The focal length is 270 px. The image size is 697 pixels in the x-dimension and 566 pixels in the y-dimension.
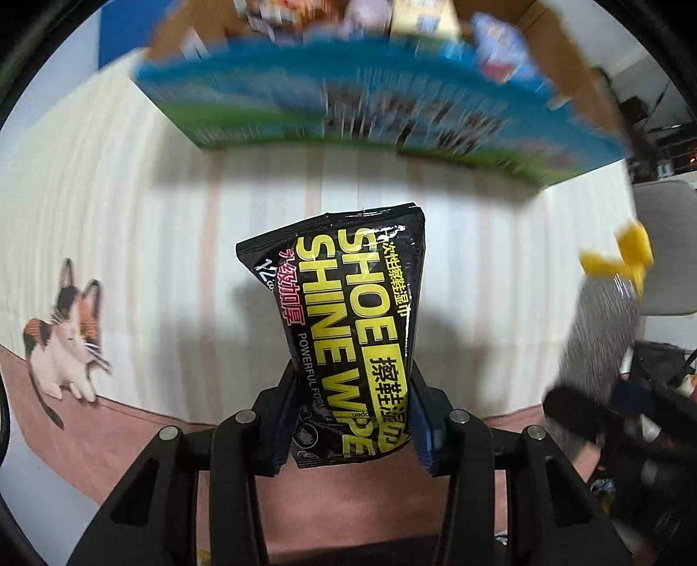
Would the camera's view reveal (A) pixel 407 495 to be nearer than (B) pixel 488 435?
No

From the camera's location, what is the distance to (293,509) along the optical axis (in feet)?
0.695

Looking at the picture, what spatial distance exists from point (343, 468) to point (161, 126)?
0.366 metres

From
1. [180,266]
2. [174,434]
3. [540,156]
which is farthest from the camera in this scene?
[180,266]

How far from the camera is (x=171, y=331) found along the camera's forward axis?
19.0cm

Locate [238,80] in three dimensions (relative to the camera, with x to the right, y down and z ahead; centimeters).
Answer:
(-5.1, -10.0, 8.5)

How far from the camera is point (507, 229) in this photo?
0.697 ft

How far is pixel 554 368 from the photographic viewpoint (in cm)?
23.4

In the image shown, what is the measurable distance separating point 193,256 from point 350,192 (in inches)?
5.29

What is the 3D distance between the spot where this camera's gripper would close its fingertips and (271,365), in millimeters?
92

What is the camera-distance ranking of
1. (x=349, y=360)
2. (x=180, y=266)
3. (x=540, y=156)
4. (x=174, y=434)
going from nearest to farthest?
(x=174, y=434) < (x=349, y=360) < (x=540, y=156) < (x=180, y=266)

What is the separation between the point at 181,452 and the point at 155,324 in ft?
0.586

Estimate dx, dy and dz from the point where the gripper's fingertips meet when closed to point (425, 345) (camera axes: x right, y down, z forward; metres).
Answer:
(0.063, 0.006, 0.079)

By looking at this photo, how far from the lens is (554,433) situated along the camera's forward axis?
81 mm

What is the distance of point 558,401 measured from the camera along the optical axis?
0.089m

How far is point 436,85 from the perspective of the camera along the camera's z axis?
91 millimetres

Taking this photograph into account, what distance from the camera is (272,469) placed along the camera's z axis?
6.1cm

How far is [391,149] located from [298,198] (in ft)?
0.270

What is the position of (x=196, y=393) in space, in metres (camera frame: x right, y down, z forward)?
(-0.132, 0.085, 0.194)

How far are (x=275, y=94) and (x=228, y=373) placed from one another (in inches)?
7.87

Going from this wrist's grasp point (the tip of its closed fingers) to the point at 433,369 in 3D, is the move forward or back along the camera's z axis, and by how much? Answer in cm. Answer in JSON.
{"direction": "forward", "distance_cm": 8.2}

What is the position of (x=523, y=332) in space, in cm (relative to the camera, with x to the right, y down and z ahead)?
(17.5, 3.7, 22.3)

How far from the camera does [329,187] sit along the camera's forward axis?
189 millimetres

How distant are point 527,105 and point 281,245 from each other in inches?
5.43

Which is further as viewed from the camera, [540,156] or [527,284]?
[527,284]

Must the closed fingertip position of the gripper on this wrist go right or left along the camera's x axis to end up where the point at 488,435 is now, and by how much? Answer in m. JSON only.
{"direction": "right", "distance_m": 0.041}

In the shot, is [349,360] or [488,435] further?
[349,360]
